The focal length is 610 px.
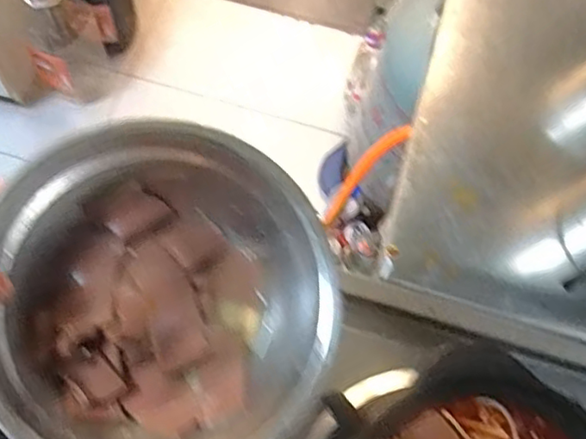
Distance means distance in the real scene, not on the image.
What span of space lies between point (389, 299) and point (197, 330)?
0.748 ft

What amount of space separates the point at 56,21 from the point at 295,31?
665 millimetres

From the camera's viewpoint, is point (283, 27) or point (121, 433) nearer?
point (121, 433)

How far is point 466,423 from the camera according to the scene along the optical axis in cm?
40.8

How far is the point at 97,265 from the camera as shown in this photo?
0.354m

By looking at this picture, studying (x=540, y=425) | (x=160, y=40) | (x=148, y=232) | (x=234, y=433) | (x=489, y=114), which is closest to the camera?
(x=234, y=433)

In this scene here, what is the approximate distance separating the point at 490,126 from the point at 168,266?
394 mm

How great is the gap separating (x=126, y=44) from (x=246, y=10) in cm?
34.9

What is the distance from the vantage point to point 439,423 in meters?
0.406

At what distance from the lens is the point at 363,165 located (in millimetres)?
886

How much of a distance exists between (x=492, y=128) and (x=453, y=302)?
7.43 inches

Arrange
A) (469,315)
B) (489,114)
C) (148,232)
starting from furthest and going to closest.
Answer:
(489,114) → (469,315) → (148,232)

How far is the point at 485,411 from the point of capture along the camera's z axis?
0.412 meters

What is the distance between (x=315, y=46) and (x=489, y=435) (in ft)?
4.647

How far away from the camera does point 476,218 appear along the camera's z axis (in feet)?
2.015

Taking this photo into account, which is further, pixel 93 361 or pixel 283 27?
pixel 283 27

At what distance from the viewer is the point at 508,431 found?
0.411 m

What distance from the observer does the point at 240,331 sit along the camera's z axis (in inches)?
14.62

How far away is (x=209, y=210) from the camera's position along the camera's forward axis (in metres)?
0.377

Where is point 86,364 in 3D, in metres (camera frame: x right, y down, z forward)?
(-0.116, 0.081, 0.331)

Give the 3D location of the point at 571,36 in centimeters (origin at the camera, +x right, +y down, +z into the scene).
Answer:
(33.5, -22.2, 77.7)

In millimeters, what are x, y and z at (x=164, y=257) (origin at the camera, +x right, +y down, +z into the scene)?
(-80, 24, 368)

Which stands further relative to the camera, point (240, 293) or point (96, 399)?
point (240, 293)
